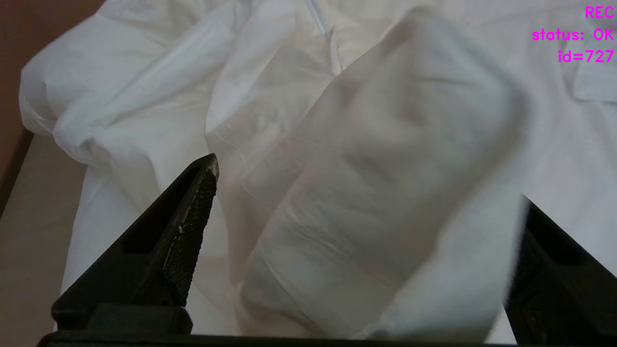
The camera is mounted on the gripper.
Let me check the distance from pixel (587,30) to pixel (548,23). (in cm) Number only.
6.6
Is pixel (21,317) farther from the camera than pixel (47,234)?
no
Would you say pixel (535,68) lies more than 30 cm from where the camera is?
yes
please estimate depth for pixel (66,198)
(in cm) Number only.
125.1
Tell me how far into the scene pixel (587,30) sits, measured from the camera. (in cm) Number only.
46.5
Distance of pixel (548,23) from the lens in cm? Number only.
51.6
